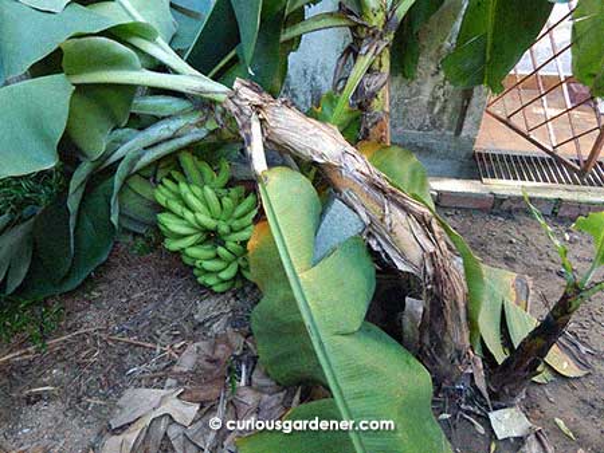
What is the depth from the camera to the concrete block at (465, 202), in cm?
154.3
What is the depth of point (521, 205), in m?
1.54
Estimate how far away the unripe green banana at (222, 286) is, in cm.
112.4
